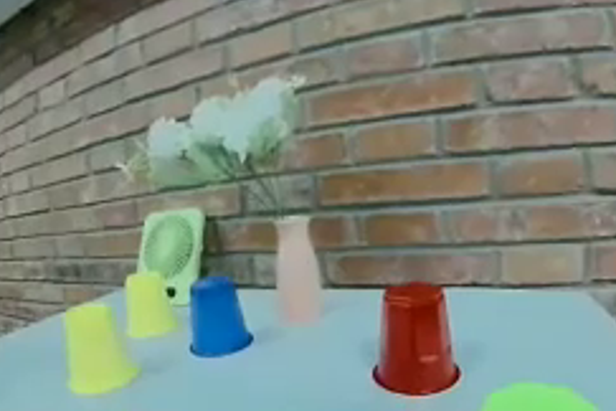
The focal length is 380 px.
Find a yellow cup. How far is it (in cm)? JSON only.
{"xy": [100, 366], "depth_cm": 34.0}
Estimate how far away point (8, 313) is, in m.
1.02
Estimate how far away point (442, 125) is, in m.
0.47
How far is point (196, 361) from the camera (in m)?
0.39
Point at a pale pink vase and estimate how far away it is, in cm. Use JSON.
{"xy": [297, 257], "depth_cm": 46.5}
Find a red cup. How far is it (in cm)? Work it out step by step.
Pixel: (417, 338)
Endpoints: (381, 339), (449, 339)
Size in the image = 449 - 381 = 68 px
Actual size ~ 5.3 cm
Distance from the camera = focal length * actual size / size in the image = 380 * 5.3 / 68 = 29.6 cm
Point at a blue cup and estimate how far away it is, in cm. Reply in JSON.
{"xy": [214, 303], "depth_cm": 39.7}
